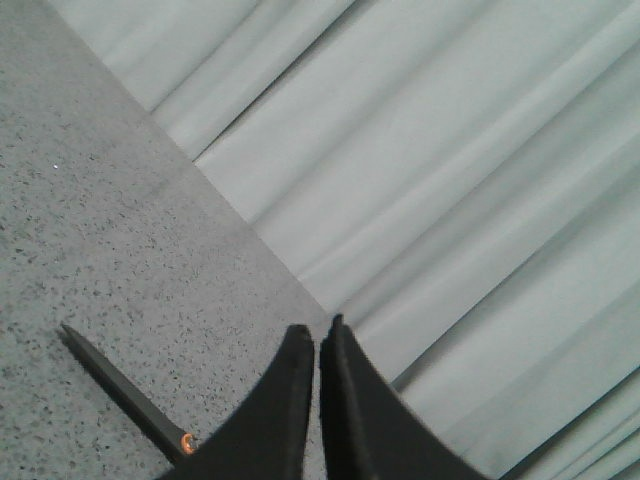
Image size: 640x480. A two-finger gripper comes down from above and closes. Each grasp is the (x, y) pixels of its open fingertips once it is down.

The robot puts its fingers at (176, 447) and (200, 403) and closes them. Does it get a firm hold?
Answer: No

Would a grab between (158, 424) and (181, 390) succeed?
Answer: No

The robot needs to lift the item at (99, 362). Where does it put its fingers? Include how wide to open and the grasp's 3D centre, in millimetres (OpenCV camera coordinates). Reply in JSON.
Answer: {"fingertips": [[116, 430], [146, 383]], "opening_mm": 38, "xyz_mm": [-87, 86, 230]}

